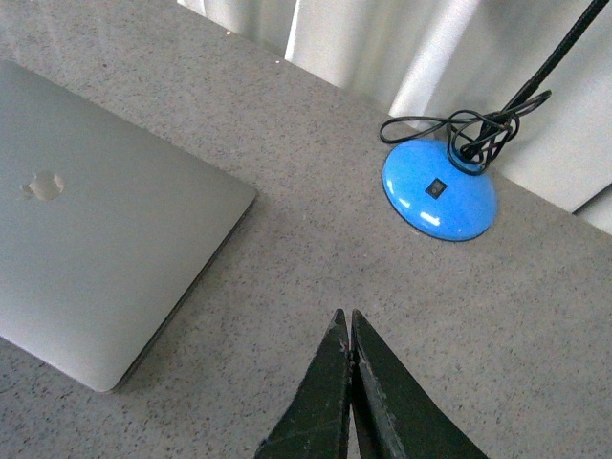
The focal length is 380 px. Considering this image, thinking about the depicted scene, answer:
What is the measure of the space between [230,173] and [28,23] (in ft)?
1.023

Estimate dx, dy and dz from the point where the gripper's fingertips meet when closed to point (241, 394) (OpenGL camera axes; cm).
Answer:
(-5.7, -9.8, -18.5)

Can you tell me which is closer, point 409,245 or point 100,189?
point 100,189

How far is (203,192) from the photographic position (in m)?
0.356

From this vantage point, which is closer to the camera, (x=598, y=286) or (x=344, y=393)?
(x=344, y=393)

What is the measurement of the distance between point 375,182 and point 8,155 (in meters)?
0.352

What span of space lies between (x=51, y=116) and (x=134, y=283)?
0.204 meters

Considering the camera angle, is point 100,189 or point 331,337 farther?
point 100,189

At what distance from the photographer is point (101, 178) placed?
0.342 m

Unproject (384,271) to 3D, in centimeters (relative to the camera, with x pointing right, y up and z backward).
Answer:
(7.5, -3.5, -36.8)

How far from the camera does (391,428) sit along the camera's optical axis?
2.46 inches

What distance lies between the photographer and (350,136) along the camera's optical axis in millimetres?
455

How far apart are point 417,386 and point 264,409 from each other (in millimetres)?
242

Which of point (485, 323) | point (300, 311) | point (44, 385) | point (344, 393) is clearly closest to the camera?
point (344, 393)

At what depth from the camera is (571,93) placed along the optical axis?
377mm

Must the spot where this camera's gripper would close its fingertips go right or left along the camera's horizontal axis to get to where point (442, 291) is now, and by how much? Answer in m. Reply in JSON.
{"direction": "right", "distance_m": 0.124}

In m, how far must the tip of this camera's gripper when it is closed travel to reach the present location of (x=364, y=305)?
0.252

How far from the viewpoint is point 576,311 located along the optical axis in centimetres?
39.2

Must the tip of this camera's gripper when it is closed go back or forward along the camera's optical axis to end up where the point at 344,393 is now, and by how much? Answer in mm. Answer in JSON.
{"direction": "back", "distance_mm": 31}

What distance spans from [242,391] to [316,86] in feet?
1.227

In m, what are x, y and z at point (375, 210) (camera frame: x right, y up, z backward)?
(0.073, 0.025, -0.404)

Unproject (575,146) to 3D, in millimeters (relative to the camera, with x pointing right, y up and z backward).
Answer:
(291, 95, -409)

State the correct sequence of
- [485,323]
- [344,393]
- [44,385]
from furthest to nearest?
[485,323] → [44,385] → [344,393]

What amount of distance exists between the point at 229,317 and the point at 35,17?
0.436 metres

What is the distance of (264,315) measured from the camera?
321mm

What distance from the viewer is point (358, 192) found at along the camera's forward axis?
0.412 m

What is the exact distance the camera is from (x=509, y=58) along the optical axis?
0.403 m
